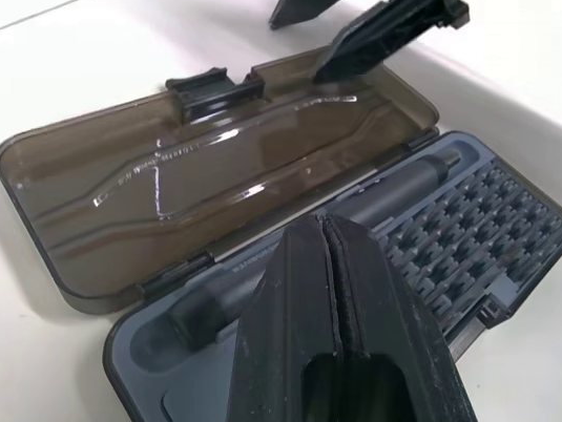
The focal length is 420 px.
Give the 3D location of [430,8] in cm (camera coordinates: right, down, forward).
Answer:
(7.7, -10.4, 20.9)

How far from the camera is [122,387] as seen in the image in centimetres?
12.5

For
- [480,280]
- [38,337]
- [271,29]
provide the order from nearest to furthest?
[38,337]
[480,280]
[271,29]

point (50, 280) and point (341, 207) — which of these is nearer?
point (50, 280)

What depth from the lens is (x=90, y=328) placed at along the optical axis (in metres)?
0.138

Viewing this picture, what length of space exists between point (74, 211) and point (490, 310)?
0.165m

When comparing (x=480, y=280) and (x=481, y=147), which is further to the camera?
(x=481, y=147)

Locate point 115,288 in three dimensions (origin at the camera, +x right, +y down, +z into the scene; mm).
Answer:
(-58, 27, 146)

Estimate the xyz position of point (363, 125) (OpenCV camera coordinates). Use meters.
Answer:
(0.045, -0.047, 0.226)

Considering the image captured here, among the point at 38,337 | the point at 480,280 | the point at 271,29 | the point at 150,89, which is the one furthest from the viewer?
the point at 271,29

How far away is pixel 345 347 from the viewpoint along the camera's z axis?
0.060m

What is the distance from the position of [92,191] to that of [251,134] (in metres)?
0.078

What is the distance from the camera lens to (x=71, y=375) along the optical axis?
0.419 ft

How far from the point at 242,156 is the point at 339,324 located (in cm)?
14.2

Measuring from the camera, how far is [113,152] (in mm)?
181

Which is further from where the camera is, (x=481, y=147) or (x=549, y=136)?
(x=549, y=136)

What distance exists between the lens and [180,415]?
0.123m

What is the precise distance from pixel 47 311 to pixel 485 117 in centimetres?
25.8

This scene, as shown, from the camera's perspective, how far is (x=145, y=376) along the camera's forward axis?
128mm

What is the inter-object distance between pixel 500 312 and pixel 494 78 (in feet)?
0.671

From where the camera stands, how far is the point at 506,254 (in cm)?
17.8

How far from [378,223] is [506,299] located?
2.28 inches

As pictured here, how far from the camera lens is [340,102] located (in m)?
0.232
